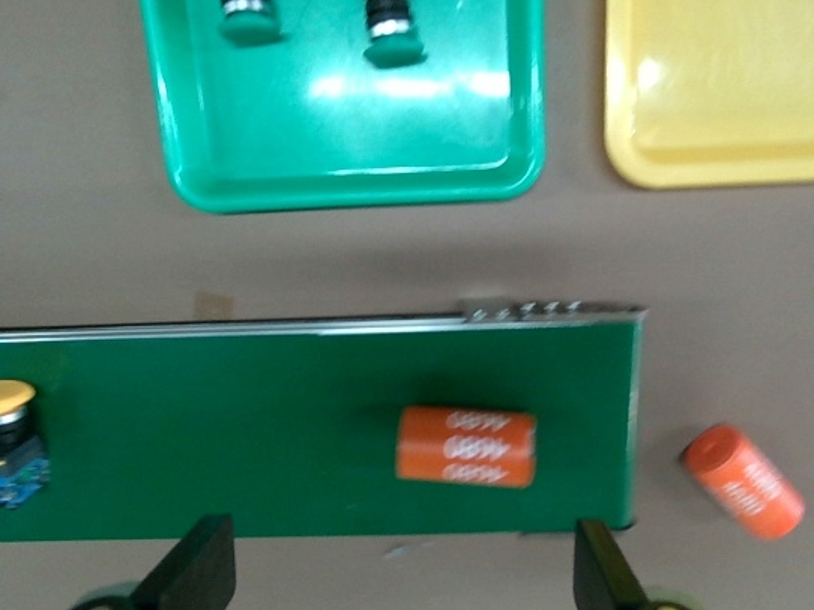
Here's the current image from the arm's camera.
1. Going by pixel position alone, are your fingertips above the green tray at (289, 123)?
No.
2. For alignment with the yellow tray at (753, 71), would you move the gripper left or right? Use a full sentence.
To grasp the yellow tray at (753, 71), the jaws have to slide right.
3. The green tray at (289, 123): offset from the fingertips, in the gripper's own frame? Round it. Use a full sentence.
It's 10 cm to the left, 17 cm up and 26 cm forward.
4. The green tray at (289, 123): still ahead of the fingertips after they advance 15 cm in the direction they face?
Yes.
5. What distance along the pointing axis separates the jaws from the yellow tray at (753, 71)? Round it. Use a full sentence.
The forward distance from the fingertips along the gripper's pointing direction to the yellow tray at (753, 71) is 24 cm.
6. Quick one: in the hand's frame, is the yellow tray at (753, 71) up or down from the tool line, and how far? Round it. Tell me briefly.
It's 20 cm up in the gripper's frame.
